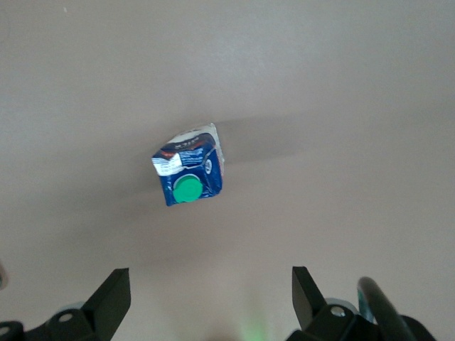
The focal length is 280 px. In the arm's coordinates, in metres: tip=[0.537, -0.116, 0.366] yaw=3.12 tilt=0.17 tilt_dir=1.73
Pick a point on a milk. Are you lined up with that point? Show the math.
Milk: pixel (190, 175)
Spot straight below the gripper: (214, 176)
Error right in the image: about -0.028 m
Error up in the image: about 0.008 m
Image right, in the arm's axes = (cos(yaw), sin(yaw)) = (cos(3.12), sin(3.12)) = (-1.000, 0.022)
Image up, in the arm's axes = (-sin(yaw), cos(yaw)) = (-0.022, -1.000)
Move = error right * image right + error up * image up = -0.028 * (-1.000, 0.022) + 0.008 * (-0.022, -1.000) = (0.028, -0.009) m
Goal = tip + move = (0.537, -0.116) + (0.028, -0.009) = (0.565, -0.125) m
Length of the move = sqrt(0.028^2 + (-0.009)^2) = 0.029 m
Lined up (within 0.02 m)? 0.029 >= 0.02, so no
